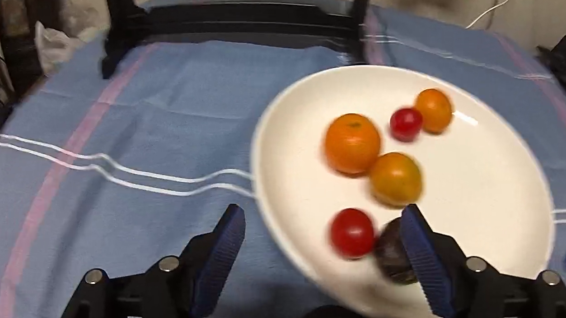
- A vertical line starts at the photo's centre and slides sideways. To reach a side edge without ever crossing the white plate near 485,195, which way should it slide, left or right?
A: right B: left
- B
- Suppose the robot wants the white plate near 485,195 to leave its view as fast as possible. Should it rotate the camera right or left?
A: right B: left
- B
